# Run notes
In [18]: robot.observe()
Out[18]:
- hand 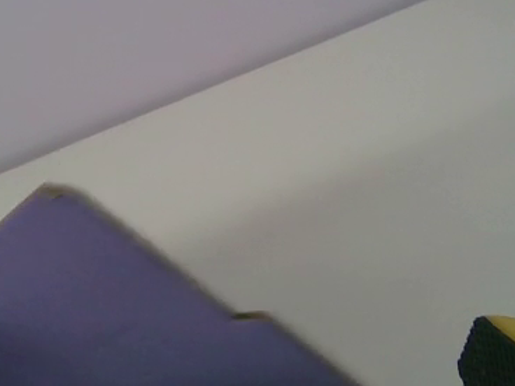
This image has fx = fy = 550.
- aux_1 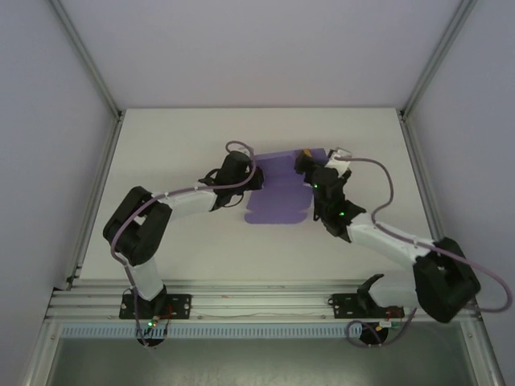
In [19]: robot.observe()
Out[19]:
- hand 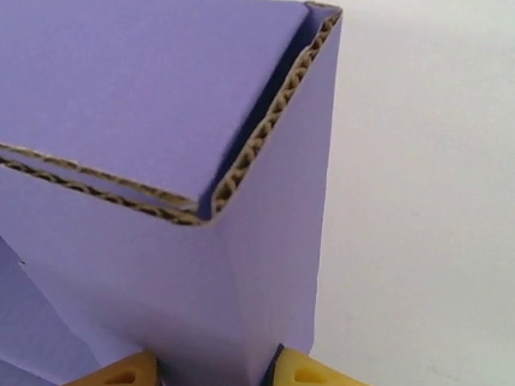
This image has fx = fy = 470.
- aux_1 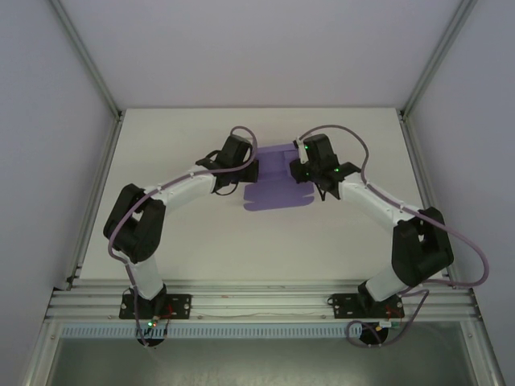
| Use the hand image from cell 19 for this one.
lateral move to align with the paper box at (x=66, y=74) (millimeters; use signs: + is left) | +24 |
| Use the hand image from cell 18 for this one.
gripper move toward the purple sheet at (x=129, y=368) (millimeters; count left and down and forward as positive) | [+11, +5, +1] |
